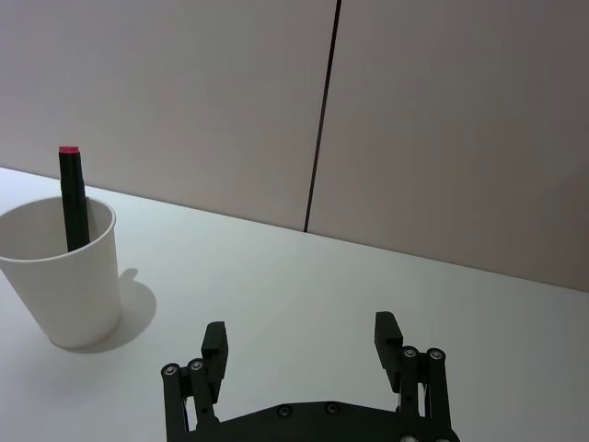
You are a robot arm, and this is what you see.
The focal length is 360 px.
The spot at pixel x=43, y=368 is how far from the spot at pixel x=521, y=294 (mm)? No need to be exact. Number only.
504
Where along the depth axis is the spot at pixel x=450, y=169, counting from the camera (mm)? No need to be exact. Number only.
394
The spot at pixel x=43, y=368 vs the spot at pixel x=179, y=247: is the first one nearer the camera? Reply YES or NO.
YES.
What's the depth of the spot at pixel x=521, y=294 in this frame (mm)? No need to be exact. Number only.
431
